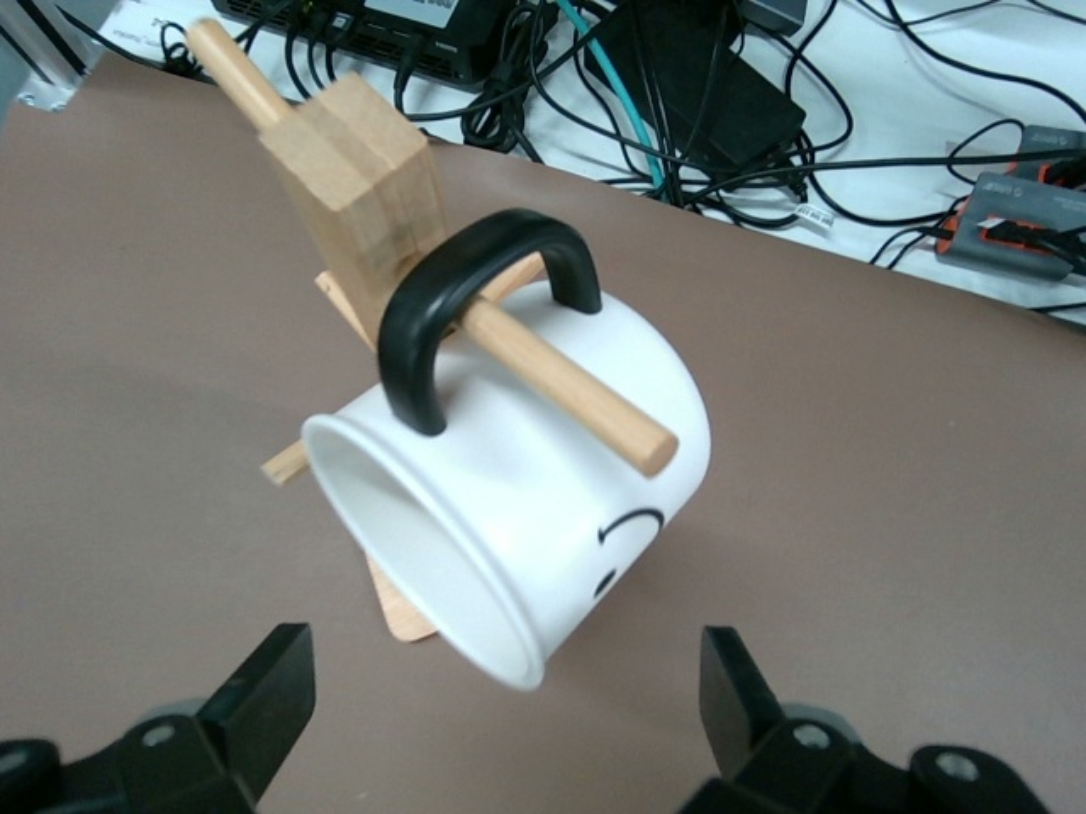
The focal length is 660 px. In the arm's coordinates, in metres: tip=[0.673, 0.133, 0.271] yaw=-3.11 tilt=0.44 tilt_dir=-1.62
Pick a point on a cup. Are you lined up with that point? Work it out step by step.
Cup: pixel (503, 521)
Where the gripper would land: (509, 662)
Gap right in the picture: about 0.000 m
Gap up in the picture: about 0.031 m
Picture right, in the arm's axes = (cos(yaw), sin(yaw)) = (cos(-3.11), sin(-3.11)) = (-1.000, -0.032)
Picture up, in the arm's axes = (-sin(yaw), cos(yaw)) = (0.032, -1.000)
Move = gap right * picture right + gap up * picture up = 0.000 * (-1.000, -0.032) + 0.031 * (0.032, -1.000) = (0.001, -0.031) m
Target = tip + move = (0.673, 0.133) + (0.001, -0.031) = (0.674, 0.102) m
Distance to move = sqrt(0.001^2 + (-0.031)^2) = 0.031 m
Lined up (within 0.02 m)? 0.031 >= 0.02, so no
